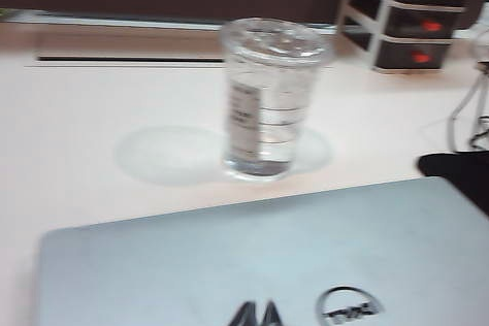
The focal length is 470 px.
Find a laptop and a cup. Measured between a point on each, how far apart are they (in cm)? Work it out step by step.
Laptop: pixel (171, 287), depth: about 26.6 cm
Cup: pixel (268, 100), depth: about 36.3 cm
Offset across the image: about 12.2 cm
Depth offset = 36.3 - 26.6 = 9.7 cm
Total distance = sqrt(offset across the image^2 + depth offset^2) = sqrt(12.2^2 + 9.7^2) = 15.6 cm
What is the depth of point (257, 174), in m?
0.40
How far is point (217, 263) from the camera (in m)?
0.29
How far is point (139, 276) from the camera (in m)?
0.27
